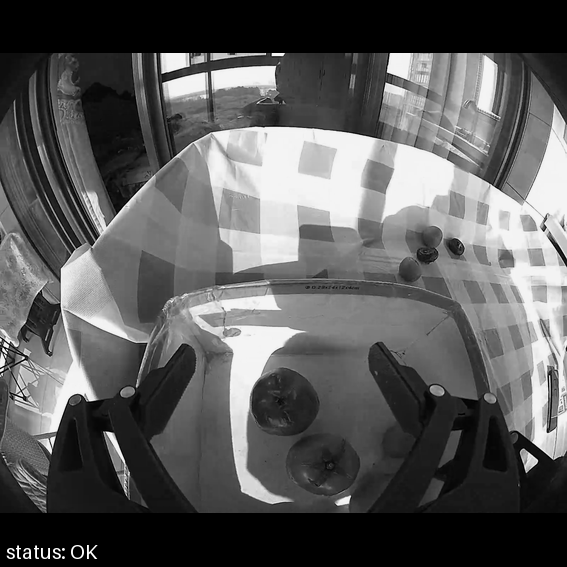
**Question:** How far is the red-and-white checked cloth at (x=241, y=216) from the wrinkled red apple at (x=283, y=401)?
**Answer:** 236 mm

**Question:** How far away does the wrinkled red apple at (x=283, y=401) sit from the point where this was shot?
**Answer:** 166 mm

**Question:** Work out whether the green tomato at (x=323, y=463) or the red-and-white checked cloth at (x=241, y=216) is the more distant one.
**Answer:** the red-and-white checked cloth

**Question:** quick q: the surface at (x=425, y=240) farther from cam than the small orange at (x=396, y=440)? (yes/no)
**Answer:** yes

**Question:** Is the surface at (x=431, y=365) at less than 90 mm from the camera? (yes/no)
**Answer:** no

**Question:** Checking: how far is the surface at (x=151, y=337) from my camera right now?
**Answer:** 130 mm

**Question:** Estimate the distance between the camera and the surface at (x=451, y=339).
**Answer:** 157 mm

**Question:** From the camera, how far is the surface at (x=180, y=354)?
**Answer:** 95 mm

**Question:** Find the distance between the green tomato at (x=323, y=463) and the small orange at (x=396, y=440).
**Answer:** 91 mm

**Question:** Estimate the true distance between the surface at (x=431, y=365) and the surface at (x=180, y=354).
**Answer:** 230 mm

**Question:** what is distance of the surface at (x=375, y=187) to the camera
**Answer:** 350 mm

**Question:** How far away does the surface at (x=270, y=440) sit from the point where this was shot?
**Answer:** 193 mm

